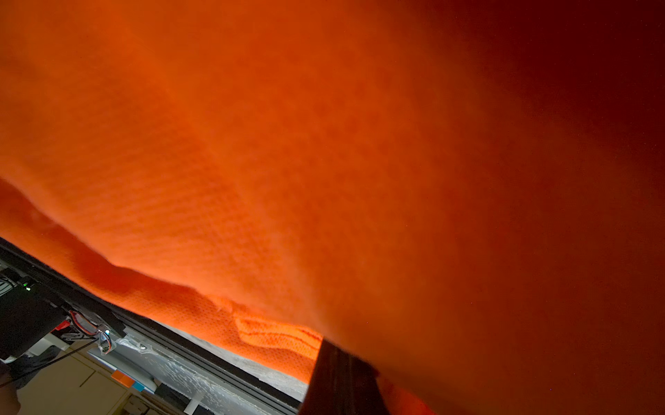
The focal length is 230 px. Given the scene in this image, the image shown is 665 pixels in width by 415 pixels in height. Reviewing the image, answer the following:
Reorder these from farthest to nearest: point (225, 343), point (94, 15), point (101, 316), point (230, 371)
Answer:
point (101, 316) > point (230, 371) > point (225, 343) > point (94, 15)

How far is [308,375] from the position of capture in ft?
0.360

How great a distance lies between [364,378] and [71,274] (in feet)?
0.449

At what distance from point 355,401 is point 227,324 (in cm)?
7.7

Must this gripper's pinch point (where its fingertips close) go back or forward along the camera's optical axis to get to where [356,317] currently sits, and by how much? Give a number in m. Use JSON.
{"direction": "back", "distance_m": 0.025}

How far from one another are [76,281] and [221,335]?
0.231 ft

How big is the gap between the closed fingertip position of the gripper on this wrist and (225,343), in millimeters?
58

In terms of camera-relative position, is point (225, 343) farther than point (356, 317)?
Yes

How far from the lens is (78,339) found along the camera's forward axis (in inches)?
11.62

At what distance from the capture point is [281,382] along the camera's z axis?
18.8cm

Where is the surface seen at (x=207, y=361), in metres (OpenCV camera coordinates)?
(-0.132, 0.148, 0.237)

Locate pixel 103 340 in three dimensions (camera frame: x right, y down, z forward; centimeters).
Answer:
(-29.8, 16.1, 29.6)

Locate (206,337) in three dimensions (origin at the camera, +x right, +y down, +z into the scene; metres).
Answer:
(-0.063, 0.060, 0.112)

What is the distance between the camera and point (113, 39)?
1.94 inches

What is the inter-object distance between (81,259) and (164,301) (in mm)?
41

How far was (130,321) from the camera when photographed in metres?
0.263

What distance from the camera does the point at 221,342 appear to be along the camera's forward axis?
0.369 ft

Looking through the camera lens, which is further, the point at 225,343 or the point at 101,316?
the point at 101,316

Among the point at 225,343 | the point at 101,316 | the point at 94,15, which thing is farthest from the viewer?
the point at 101,316

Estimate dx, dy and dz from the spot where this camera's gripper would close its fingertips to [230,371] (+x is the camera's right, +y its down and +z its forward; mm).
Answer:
(-107, 103, 135)

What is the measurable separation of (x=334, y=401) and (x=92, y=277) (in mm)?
125

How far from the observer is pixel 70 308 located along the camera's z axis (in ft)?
0.931

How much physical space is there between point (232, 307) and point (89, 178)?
6.8 centimetres

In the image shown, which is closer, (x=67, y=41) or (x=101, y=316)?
(x=67, y=41)

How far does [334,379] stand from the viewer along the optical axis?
68mm

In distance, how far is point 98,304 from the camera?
0.865ft

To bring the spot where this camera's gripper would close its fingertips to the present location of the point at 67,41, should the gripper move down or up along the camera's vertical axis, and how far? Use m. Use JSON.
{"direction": "up", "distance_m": 0.083}
